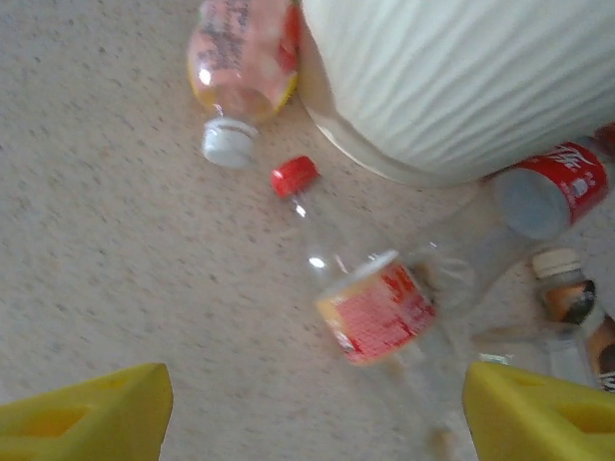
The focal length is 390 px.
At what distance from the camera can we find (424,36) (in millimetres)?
168

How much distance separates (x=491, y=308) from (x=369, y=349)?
0.137 m

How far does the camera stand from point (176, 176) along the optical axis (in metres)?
0.266

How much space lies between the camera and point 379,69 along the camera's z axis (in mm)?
205

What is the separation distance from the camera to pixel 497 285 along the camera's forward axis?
12.12 inches

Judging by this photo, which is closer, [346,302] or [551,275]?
[346,302]

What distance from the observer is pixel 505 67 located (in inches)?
6.24

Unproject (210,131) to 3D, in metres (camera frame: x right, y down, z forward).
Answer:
(-0.058, -0.059, 0.234)

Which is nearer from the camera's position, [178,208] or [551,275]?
[178,208]

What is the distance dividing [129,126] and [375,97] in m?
0.165

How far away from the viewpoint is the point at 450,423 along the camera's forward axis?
10.75 inches

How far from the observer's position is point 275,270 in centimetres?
26.8

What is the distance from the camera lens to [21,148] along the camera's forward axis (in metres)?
0.247

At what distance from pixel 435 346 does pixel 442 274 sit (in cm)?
4.3

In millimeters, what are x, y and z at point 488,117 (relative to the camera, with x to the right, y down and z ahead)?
(90, -56, 193)

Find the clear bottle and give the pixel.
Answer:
[374, 312]

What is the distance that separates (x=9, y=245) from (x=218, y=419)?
0.164m

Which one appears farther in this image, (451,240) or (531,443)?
(451,240)
